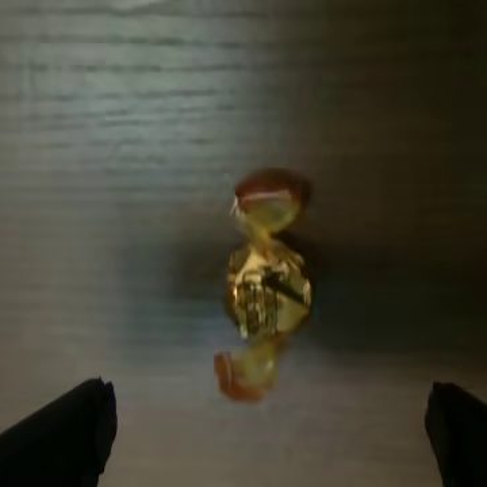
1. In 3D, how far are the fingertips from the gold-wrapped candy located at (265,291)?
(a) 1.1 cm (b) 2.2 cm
b
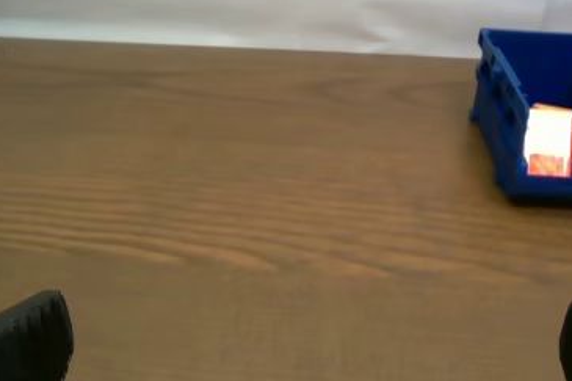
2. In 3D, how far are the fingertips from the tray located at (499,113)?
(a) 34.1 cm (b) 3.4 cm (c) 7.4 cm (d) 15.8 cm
a
